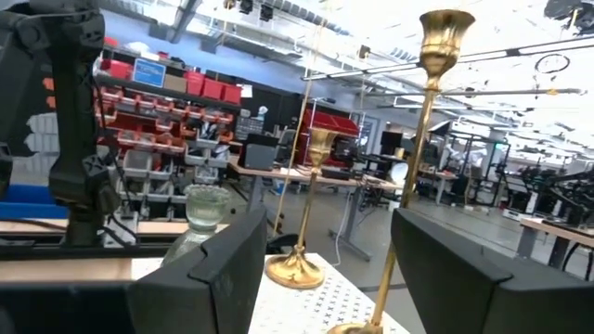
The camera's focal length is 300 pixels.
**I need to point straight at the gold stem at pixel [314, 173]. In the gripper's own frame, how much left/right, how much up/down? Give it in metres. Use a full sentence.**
To line the gripper up with the gold stem at pixel [314, 173] in its own frame, it should move 0.01 m to the right and 0.06 m down.

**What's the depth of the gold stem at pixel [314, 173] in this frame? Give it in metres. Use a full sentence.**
The depth of the gold stem at pixel [314, 173] is 0.31 m.

